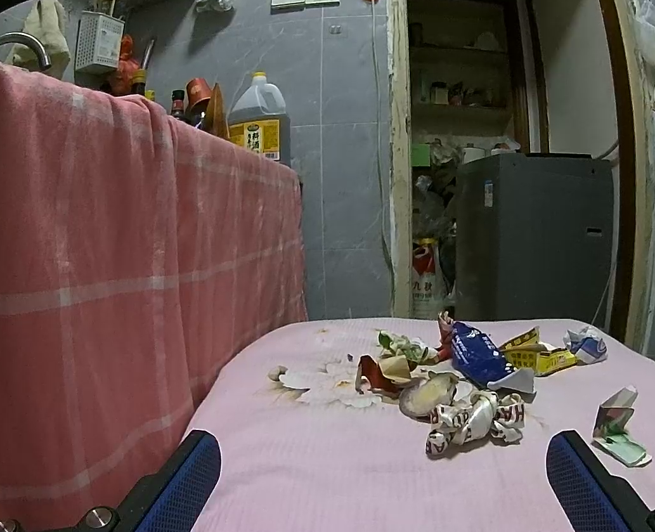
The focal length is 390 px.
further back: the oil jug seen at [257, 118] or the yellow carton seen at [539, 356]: oil jug
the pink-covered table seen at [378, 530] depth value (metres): 0.159
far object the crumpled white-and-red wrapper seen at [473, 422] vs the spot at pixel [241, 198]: spot at pixel [241, 198]
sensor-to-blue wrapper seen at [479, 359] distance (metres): 0.330
